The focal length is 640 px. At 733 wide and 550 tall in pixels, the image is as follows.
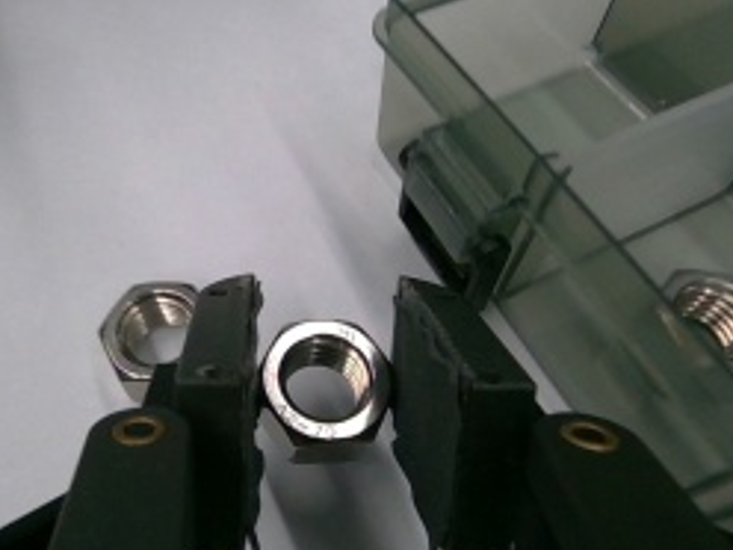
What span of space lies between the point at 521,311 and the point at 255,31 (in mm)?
110

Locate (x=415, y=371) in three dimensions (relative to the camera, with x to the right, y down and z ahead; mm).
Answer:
(6, 13, 86)

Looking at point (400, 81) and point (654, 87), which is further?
point (654, 87)

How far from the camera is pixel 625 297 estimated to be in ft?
0.31

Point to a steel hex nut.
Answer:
[323, 377]

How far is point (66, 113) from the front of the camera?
0.16 m

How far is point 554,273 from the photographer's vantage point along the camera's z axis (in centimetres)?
10.8

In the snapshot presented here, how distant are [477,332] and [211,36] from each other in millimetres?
134

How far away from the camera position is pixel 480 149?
4.31 inches

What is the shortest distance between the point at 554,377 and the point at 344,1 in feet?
0.40

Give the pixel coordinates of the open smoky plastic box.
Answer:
(583, 134)

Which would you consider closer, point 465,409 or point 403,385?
point 465,409

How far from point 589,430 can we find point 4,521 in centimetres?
9.9

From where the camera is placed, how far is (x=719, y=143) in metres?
0.13

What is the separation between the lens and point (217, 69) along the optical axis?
0.17 meters

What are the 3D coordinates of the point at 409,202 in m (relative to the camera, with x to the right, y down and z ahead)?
(0.008, -0.014, 0.131)

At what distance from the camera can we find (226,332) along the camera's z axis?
0.255ft

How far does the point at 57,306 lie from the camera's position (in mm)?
130

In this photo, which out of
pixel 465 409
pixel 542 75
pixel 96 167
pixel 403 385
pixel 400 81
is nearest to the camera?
pixel 465 409
